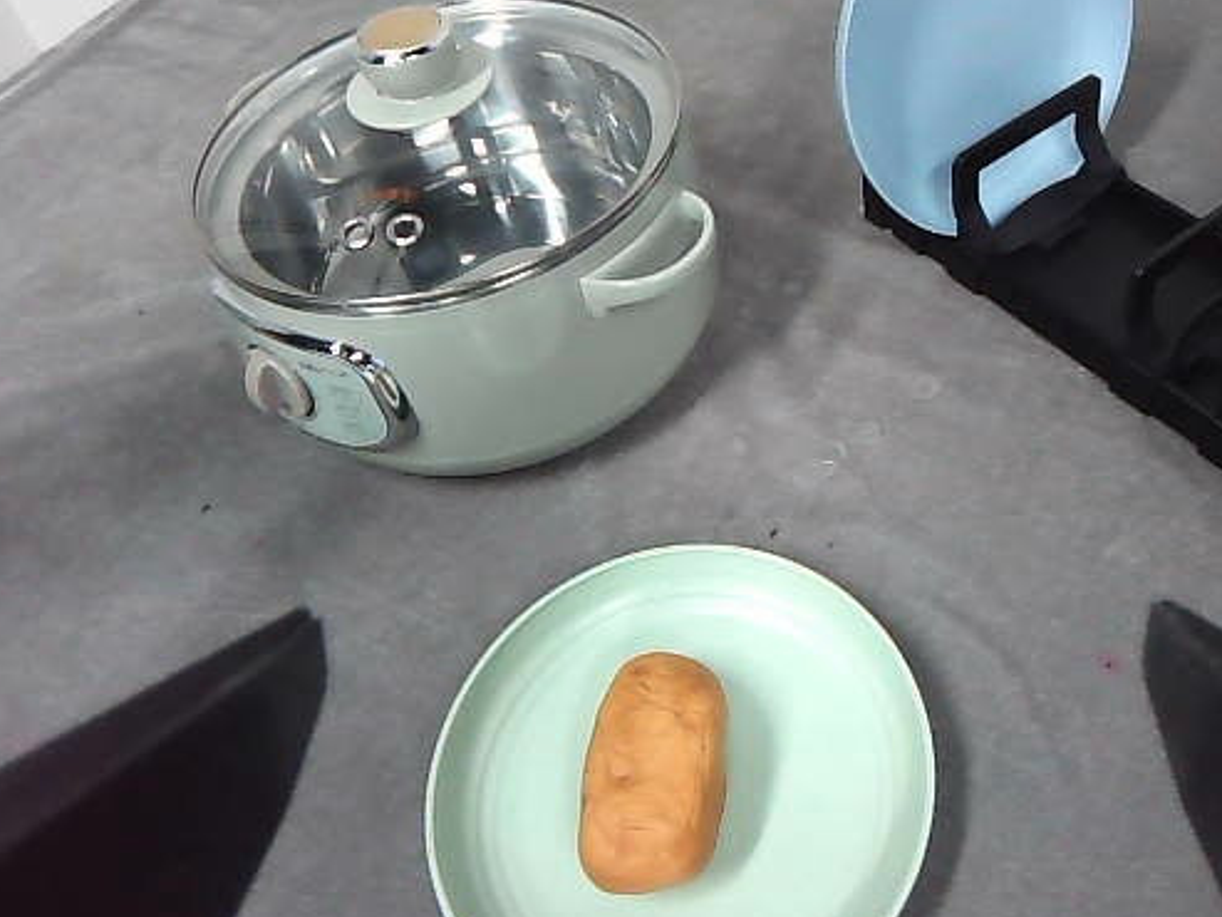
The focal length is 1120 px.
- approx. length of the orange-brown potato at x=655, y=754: 8.5cm
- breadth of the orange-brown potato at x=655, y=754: 5.2cm
